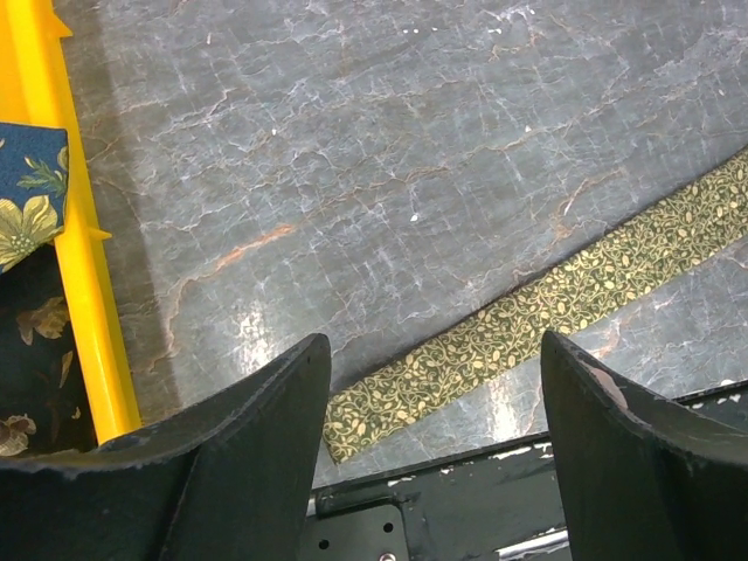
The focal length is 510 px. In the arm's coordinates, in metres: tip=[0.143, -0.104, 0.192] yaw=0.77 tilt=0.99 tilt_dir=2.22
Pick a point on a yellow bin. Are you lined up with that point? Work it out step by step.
Yellow bin: at (0, 57)
Spot straight below the gripper: (383, 338)
Error right in the image: about -0.227 m
Error up in the image: about 0.165 m
Image right, in the arm's axes = (cos(yaw), sin(yaw)) = (cos(0.77), sin(0.77)) = (0.718, 0.696)
Image up, in the arm's axes = (-sin(yaw), cos(yaw)) = (-0.696, 0.718)
Move = error right * image right + error up * image up = -0.227 * (0.718, 0.696) + 0.165 * (-0.696, 0.718) = (-0.278, -0.040) m
Target = tip + move = (0.143, -0.104) + (-0.278, -0.040) = (-0.135, -0.144) m
Length of the move = sqrt((-0.278)^2 + (-0.040)^2) = 0.281 m
Lined up (within 0.02 m)? 0.281 >= 0.02, so no
